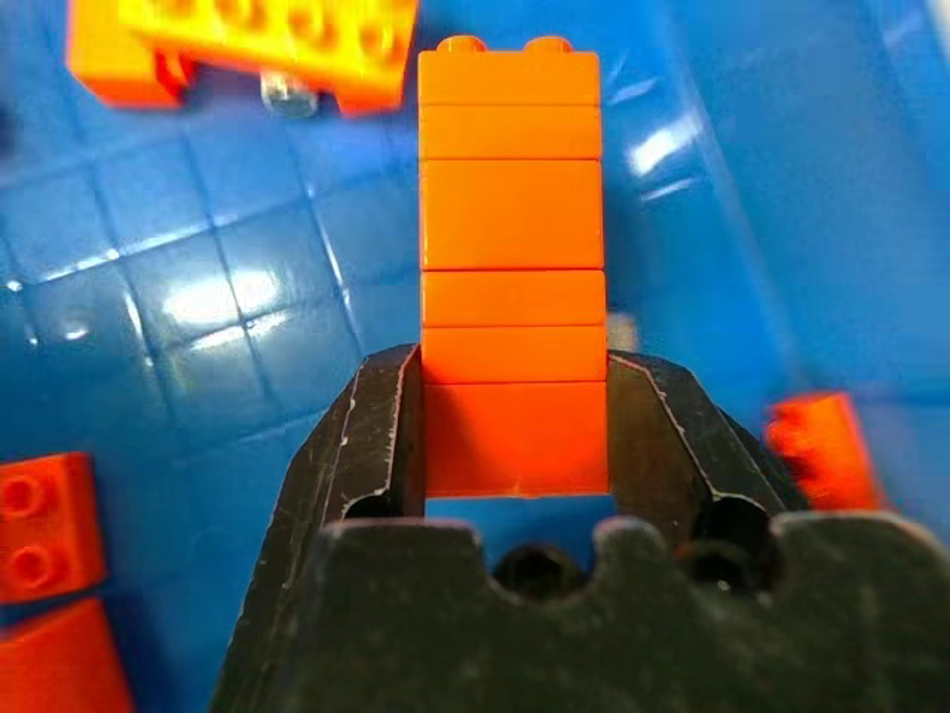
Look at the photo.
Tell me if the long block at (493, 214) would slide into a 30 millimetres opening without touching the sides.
yep
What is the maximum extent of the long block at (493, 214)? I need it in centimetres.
3.2 centimetres
